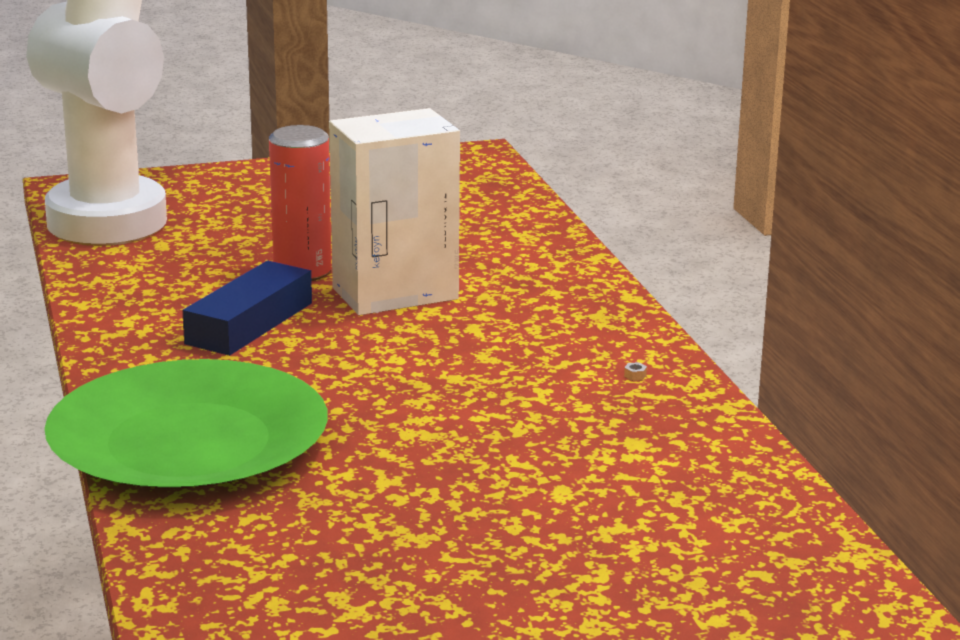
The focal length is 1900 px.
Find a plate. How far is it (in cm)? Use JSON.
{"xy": [186, 422], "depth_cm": 145.2}
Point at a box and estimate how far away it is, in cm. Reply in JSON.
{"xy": [395, 210], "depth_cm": 162.5}
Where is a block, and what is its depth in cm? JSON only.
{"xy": [247, 307], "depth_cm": 158.5}
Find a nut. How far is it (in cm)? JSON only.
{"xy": [635, 371], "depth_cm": 153.4}
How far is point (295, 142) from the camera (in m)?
1.663
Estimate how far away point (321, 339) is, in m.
1.604
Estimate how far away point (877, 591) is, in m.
1.250
